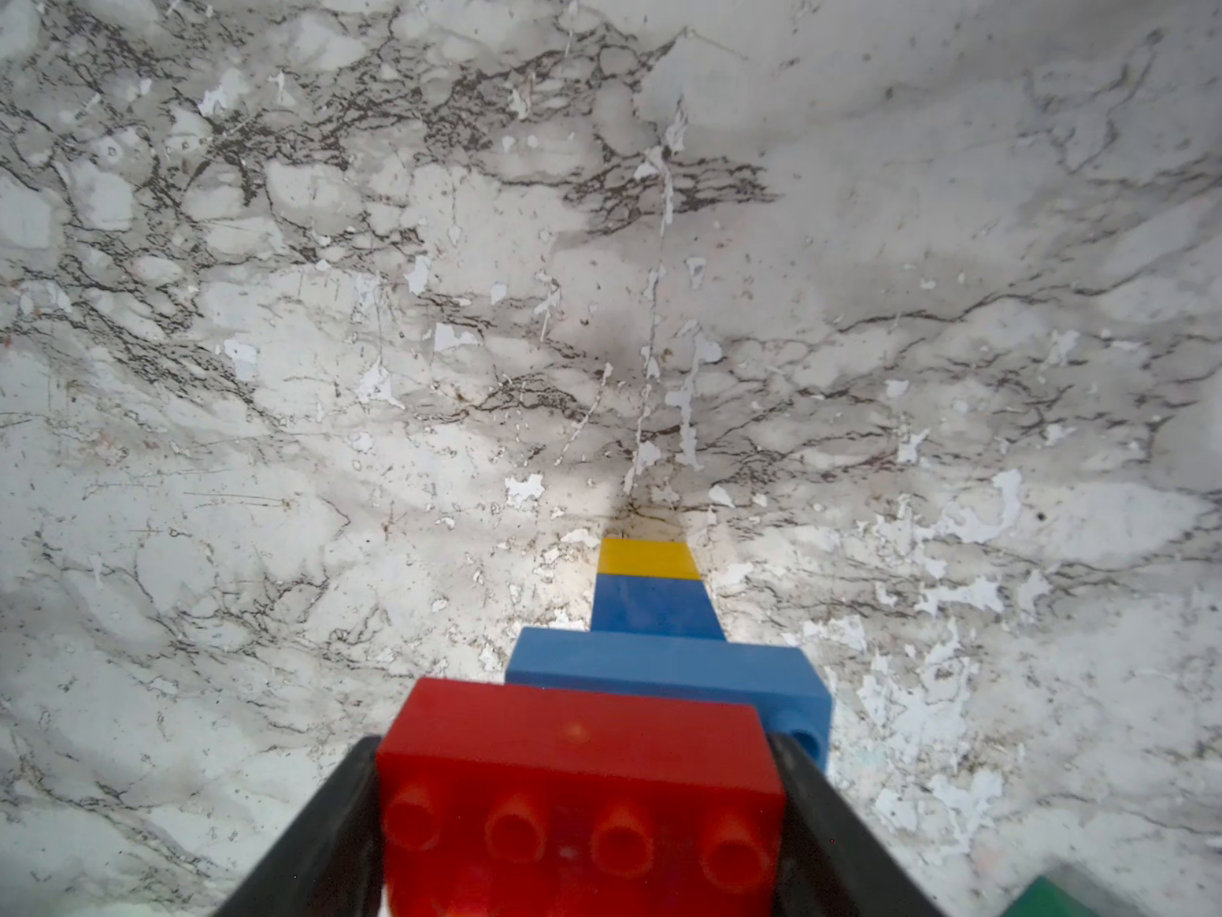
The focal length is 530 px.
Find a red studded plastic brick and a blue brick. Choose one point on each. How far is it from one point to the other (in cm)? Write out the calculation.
Red studded plastic brick: pixel (584, 815), depth ≈ 7.6 cm
Blue brick: pixel (789, 694), depth ≈ 9.8 cm
Offset in the image plane ≈ 4.0 cm
Depth offset = 9.8 - 7.6 = 2.2 cm
Distance = sqrt(offset in the image plane^2 + depth offset^2) = sqrt(4.0^2 + 2.2^2) = 4.6 cm
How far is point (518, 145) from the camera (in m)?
0.18
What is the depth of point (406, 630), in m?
0.22
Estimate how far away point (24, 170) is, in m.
0.22
